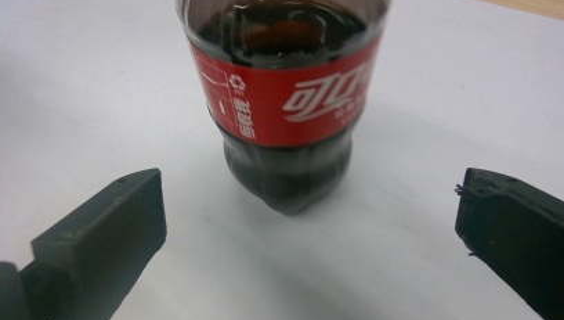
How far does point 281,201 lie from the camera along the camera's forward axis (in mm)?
146

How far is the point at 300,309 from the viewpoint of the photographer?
13.3cm

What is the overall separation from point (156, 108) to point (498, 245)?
7.86 inches

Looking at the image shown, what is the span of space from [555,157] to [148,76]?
27.0cm

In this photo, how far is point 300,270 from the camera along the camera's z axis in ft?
0.466

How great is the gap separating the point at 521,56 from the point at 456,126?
0.321ft

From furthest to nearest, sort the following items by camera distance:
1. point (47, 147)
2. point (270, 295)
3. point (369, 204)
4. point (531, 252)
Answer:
point (47, 147)
point (369, 204)
point (270, 295)
point (531, 252)

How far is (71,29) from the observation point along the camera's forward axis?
0.874ft

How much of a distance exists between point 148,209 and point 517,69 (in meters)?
0.258

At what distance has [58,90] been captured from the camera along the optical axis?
0.220 metres

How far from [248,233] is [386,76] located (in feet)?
0.488

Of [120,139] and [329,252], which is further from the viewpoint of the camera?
[120,139]

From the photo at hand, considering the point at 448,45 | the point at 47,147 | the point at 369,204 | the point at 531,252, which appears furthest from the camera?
the point at 448,45

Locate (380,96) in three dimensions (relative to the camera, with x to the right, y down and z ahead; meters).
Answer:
(0.068, -0.043, 0.205)

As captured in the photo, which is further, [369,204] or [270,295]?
[369,204]

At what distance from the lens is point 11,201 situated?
0.555 ft

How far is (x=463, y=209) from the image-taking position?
8.4 cm

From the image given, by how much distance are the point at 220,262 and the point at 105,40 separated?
22.2 centimetres

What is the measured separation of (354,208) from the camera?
15.9 cm

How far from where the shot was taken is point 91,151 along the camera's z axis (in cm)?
18.6

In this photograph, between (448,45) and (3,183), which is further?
(448,45)

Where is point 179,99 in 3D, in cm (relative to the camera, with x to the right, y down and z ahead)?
(-7.2, -4.3, 21.0)

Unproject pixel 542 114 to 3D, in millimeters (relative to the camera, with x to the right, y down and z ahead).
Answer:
(166, -29, 190)
